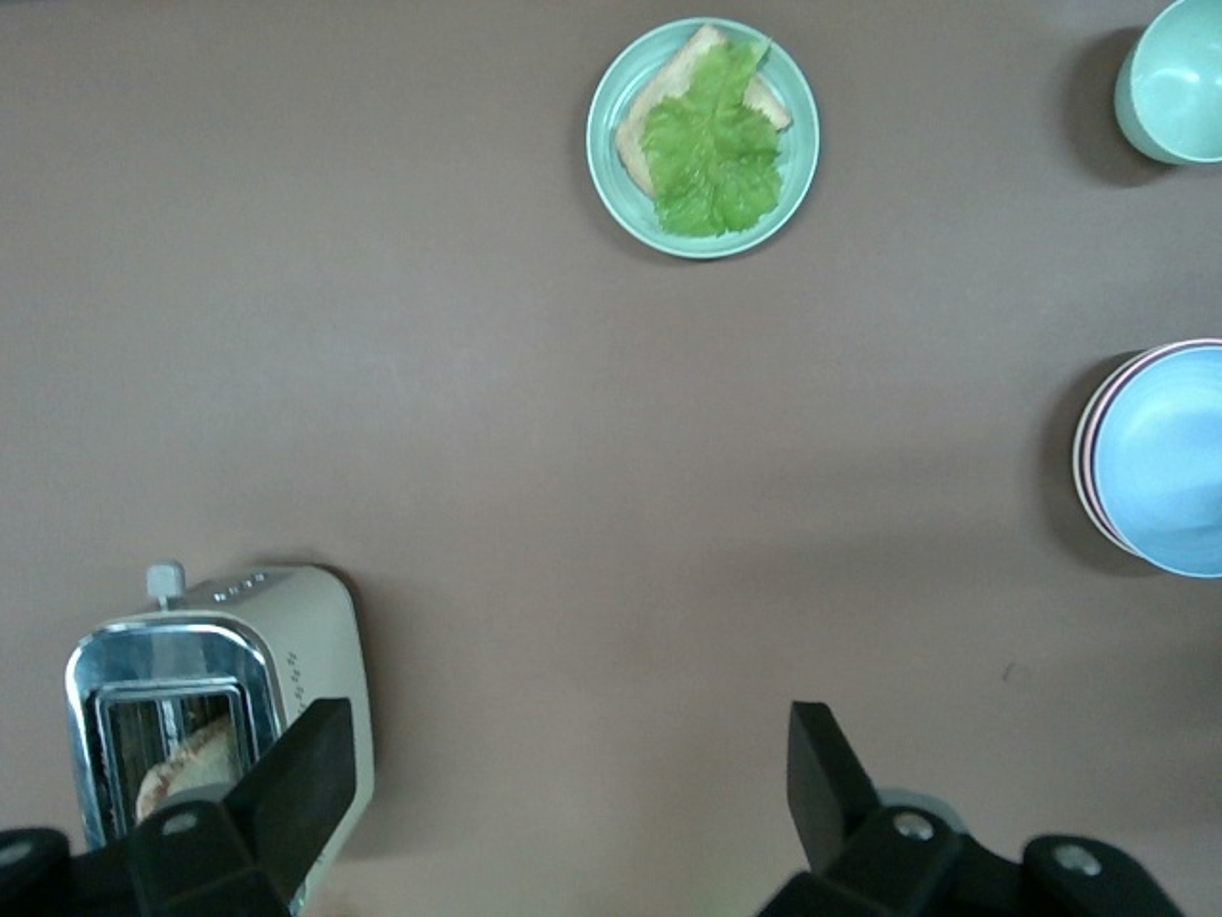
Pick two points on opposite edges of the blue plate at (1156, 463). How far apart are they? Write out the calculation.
Actual size ≈ 17.7 cm
Edges: (1157, 362), (1157, 564)
Size in the image = 564 − 362 = 202 px
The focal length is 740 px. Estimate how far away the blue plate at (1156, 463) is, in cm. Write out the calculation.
Distance = focal length × actual size ÷ size in the image = 740 × 17.7 ÷ 202 = 64.8 cm
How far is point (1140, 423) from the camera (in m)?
0.653
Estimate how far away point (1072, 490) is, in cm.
67.5
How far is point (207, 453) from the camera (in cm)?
67.4
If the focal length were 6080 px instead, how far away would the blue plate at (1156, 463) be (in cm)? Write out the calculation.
Distance = focal length × actual size ÷ size in the image = 6080 × 17.7 ÷ 202 = 532.8 cm
